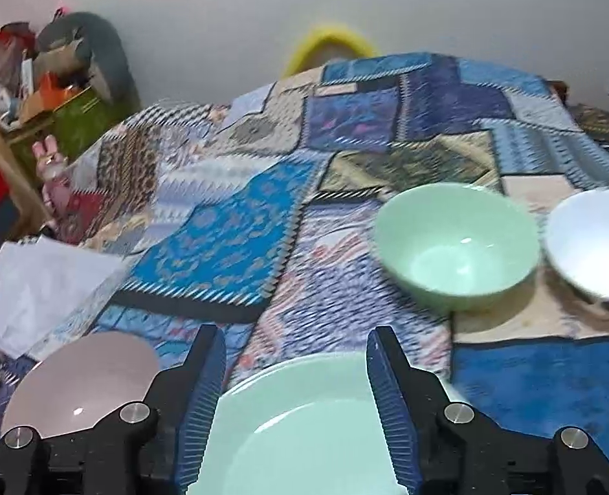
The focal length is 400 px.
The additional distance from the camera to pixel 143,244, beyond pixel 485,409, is 39.9 centimeters.
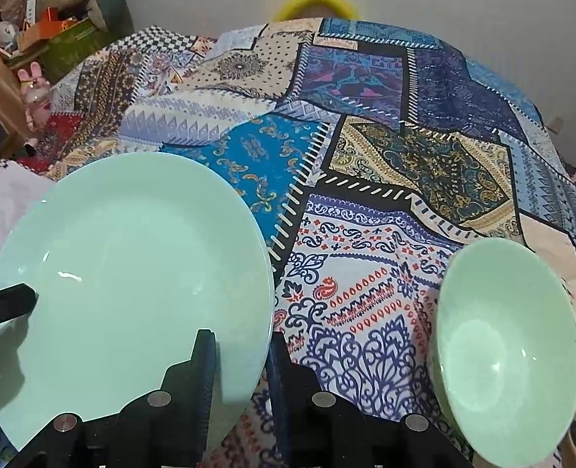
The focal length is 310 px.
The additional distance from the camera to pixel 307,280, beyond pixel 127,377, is 9.4 centimeters.
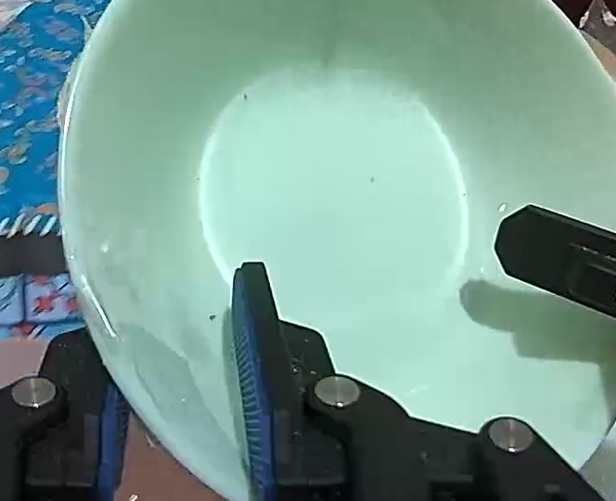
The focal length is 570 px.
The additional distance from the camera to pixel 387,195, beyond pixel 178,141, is 3.2 centimeters.
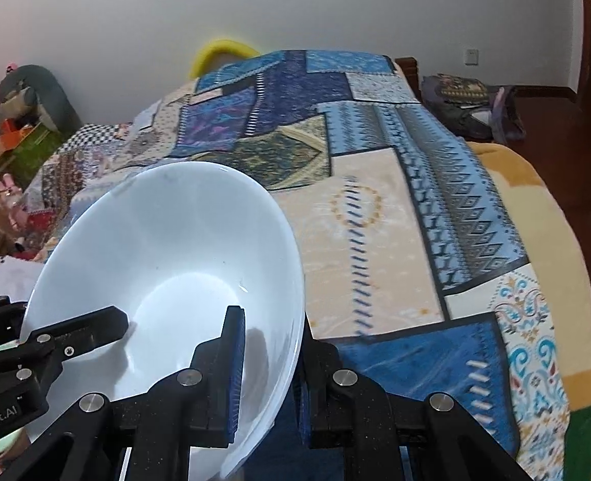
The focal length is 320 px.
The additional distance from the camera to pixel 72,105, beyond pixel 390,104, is 83.6 centimeters.
